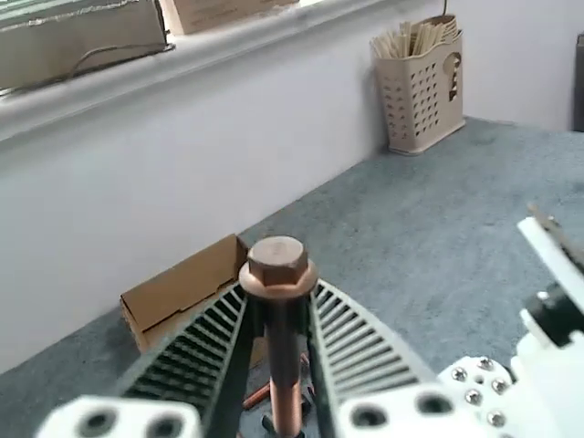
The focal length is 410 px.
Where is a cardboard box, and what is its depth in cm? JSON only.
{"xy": [56, 38], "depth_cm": 38.9}
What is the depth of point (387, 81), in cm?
66.0
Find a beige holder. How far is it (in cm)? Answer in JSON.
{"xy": [421, 87], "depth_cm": 64.4}
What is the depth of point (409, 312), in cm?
41.7
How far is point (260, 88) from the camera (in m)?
0.56
